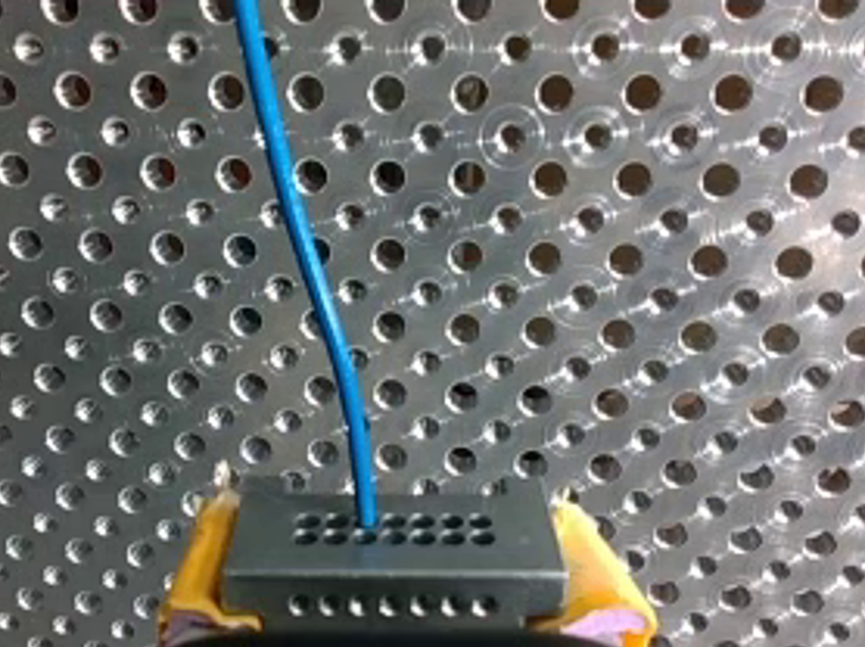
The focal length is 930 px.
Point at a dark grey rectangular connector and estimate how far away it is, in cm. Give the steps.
Position in the image: (455, 567)
Endpoints: (228, 553), (558, 553)
Apparent size = 558 - 228 = 330 px
Physical size ≈ 3.9 cm
Distance from the camera = focal length * physical size / apparent size = 930 * 3.9 / 330 = 11.0 cm
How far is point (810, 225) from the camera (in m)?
0.23
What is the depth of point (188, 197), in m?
0.25
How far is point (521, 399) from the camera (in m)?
0.26
